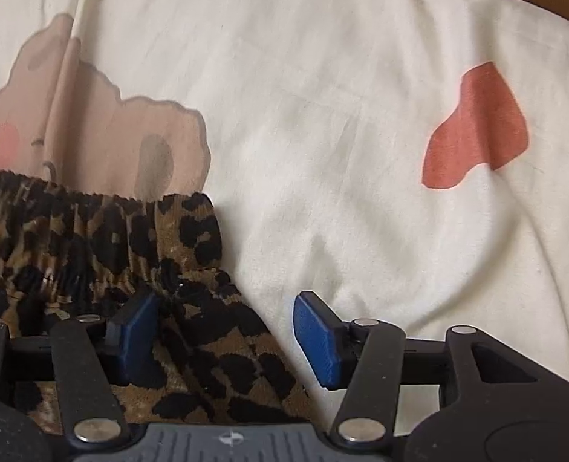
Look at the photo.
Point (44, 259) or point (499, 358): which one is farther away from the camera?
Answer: point (44, 259)
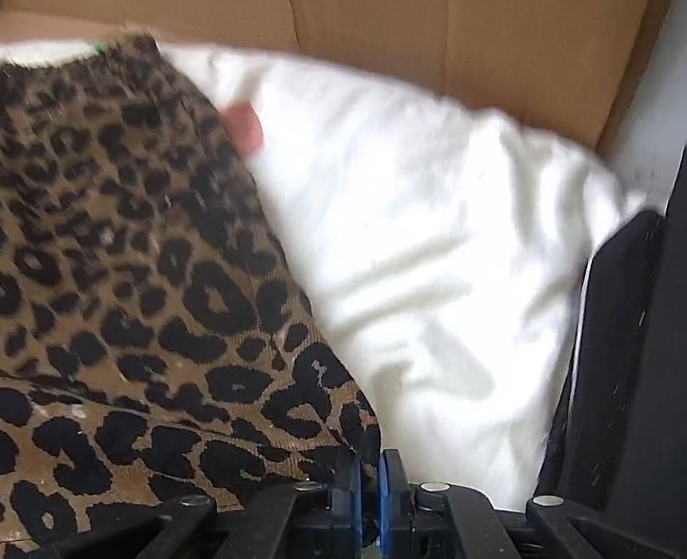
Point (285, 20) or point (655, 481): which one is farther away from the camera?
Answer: point (285, 20)
